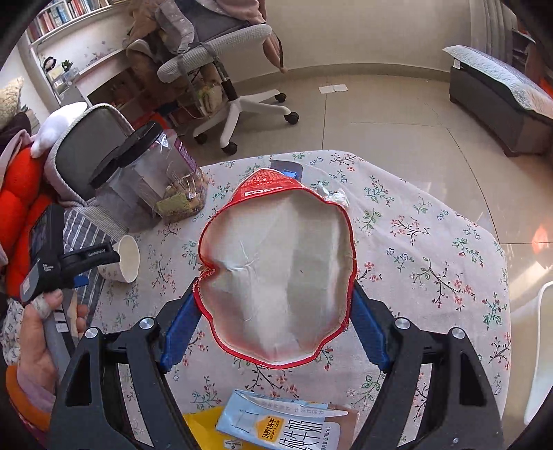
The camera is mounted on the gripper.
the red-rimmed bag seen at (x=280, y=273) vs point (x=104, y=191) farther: Point (x=104, y=191).
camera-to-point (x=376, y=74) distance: 110 cm.
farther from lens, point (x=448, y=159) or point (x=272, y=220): Point (x=448, y=159).
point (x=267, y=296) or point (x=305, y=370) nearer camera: Point (x=267, y=296).
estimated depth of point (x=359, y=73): 113 cm.
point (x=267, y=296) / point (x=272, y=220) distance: 3 cm.
